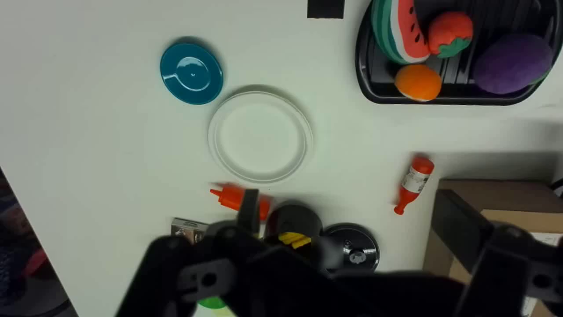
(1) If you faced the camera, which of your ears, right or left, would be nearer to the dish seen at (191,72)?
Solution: right
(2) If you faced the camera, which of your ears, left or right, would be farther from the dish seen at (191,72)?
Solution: left
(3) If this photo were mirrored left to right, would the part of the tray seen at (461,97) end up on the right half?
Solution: no
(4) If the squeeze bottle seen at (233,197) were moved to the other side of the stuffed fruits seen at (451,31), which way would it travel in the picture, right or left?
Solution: right
